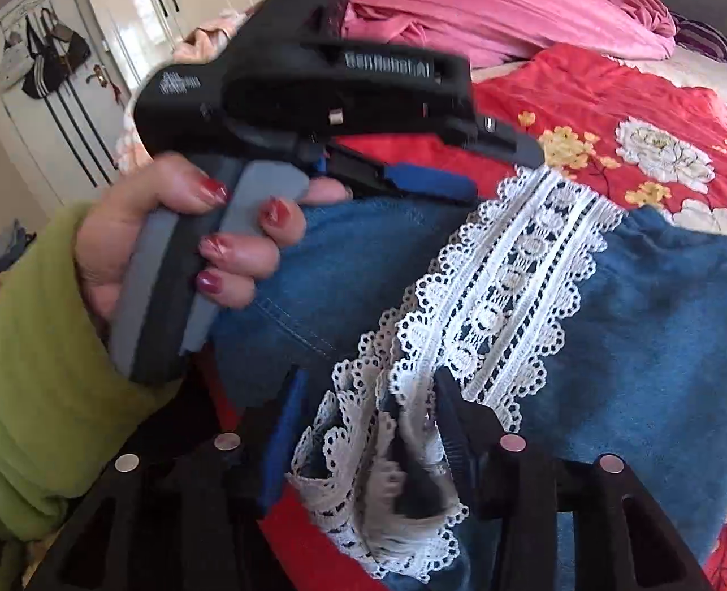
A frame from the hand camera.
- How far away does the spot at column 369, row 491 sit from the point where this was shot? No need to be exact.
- 11 cm
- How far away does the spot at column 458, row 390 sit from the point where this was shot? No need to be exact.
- 10 cm
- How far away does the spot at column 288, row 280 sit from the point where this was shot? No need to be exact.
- 18 cm
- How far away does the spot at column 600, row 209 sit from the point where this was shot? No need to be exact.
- 15 cm
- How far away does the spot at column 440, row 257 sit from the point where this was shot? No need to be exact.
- 16 cm
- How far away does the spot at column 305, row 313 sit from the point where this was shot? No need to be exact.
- 17 cm
